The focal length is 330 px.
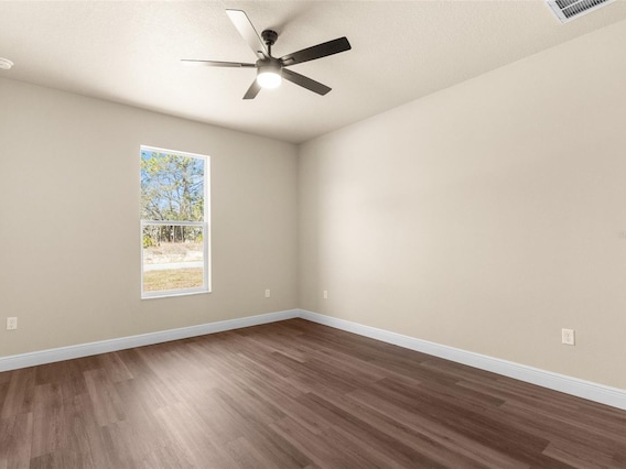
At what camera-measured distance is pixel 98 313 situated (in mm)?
3622

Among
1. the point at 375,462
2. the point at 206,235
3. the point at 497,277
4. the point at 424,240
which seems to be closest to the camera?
the point at 375,462

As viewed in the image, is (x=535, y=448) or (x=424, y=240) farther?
(x=424, y=240)

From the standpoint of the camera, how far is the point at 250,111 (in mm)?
4095

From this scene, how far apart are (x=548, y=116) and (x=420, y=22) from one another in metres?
1.39

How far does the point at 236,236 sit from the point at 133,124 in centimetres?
193

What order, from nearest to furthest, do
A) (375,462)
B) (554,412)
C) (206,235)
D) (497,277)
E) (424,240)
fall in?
(375,462) < (554,412) < (497,277) < (424,240) < (206,235)

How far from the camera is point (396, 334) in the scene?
398 centimetres

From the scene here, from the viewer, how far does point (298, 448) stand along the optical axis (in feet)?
6.43

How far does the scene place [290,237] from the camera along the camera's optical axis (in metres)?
5.46

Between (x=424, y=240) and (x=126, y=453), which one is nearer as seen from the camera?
(x=126, y=453)

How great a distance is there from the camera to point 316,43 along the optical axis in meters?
2.70

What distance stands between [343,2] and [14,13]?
2.31 m

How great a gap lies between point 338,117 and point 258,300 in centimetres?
290

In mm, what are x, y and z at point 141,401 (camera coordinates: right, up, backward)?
(-1339, -1302, -2521)

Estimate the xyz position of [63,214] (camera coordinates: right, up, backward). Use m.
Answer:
(-2.67, 0.22, -3.44)

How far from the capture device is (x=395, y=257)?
4.04 m

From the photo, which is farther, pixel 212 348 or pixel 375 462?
pixel 212 348

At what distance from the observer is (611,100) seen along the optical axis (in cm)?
256

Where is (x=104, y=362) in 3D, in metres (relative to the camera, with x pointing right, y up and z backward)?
(-2.16, -1.32, -3.33)

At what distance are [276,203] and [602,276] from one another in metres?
4.01

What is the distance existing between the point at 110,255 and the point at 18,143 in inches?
55.5

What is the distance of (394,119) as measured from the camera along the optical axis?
13.3 feet
